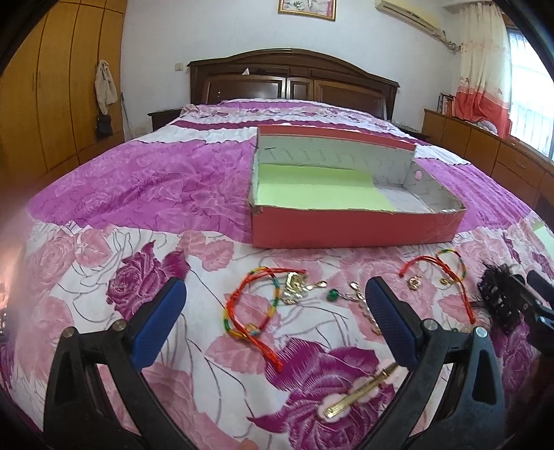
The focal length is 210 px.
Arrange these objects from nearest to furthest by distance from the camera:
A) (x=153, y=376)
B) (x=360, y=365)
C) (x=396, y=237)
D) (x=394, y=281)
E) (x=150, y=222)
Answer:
(x=153, y=376) < (x=360, y=365) < (x=394, y=281) < (x=396, y=237) < (x=150, y=222)

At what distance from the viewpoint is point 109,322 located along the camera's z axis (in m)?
0.116

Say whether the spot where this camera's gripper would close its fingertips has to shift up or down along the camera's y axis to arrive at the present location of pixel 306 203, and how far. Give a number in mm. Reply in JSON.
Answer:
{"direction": "up", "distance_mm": 58}

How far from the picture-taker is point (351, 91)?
1.635m

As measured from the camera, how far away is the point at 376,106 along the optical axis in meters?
1.681

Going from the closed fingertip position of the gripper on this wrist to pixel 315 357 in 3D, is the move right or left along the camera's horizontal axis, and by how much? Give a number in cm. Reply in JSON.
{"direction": "right", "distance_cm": 2.8}

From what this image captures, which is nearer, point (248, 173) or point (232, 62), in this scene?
point (248, 173)

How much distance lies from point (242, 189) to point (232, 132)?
489 mm

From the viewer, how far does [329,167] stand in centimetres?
32.8

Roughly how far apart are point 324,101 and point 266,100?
58.4 cm

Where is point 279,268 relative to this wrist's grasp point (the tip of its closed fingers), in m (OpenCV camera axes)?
(0.005, 0.006, 0.052)

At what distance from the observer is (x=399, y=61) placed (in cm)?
147.2

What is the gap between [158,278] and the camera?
0.155m

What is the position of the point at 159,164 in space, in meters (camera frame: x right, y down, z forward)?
(-0.224, -0.112, 0.367)

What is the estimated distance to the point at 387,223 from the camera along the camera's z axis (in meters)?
0.185

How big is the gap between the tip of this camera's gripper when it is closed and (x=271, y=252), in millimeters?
68

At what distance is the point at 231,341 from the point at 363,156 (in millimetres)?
318

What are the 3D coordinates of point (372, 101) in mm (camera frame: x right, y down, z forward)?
(961, -1162, 1666)

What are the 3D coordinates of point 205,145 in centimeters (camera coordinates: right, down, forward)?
(-17.5, -19.4, 50.4)

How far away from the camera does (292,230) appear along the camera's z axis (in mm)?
188

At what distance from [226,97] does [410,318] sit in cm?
200.1

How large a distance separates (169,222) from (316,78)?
6.588ft

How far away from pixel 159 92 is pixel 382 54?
2.326m

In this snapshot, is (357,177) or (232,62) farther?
(232,62)

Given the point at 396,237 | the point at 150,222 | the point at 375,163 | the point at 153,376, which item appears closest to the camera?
the point at 153,376

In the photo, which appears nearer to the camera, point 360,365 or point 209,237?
point 360,365

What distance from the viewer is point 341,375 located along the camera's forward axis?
105 millimetres
